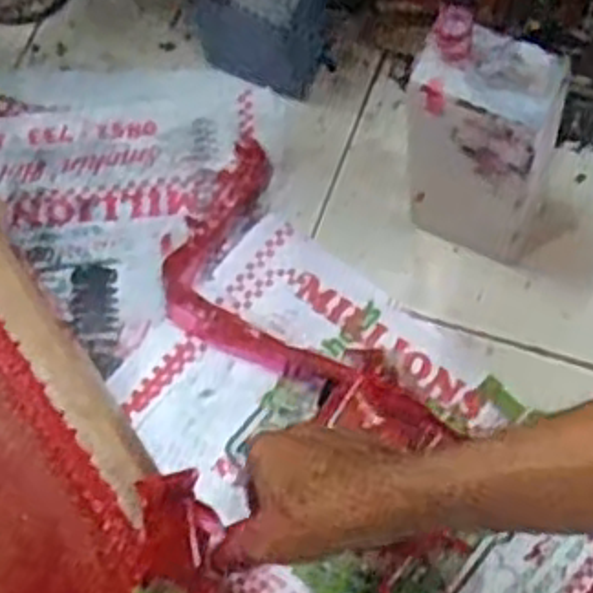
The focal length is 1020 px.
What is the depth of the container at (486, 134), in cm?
73.4
